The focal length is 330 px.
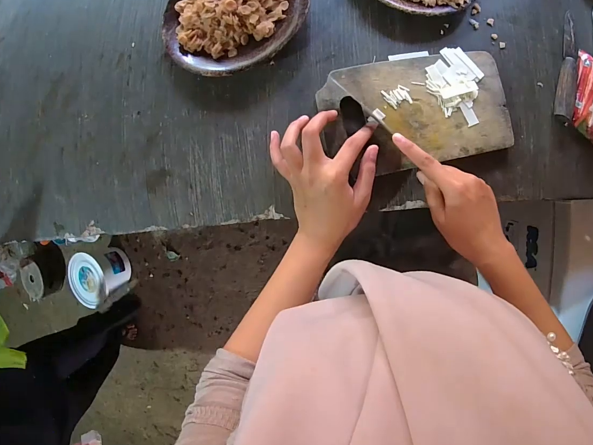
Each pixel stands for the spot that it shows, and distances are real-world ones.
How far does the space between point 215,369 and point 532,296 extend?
14.28 inches

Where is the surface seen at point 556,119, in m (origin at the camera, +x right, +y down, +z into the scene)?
(0.366, -0.156, 0.347)

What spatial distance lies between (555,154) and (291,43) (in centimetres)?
39.5

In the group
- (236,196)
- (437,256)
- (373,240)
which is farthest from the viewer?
(373,240)

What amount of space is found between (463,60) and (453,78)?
0.102 feet

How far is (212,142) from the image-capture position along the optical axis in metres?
0.38

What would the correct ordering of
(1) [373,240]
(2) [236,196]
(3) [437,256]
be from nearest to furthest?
(2) [236,196]
(3) [437,256]
(1) [373,240]

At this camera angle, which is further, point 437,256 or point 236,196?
point 437,256

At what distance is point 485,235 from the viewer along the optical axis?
29.3 centimetres

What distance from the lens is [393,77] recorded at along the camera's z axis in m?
0.34

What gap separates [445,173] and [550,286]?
1.499ft

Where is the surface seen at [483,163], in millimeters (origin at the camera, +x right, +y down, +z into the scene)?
(234, -78, 365)

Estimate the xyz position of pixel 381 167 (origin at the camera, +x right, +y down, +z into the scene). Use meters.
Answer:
(0.094, -0.062, 0.358)

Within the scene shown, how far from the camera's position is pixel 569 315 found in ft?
1.52

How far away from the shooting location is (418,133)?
13.83 inches

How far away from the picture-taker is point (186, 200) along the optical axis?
39.5cm

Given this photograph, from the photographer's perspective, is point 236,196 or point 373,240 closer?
point 236,196

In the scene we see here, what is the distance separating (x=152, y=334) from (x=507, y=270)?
1.59 meters

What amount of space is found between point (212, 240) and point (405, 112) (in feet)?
3.78

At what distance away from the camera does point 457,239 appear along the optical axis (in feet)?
1.02

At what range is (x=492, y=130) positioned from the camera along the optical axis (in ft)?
1.12

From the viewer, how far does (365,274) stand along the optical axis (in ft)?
0.83
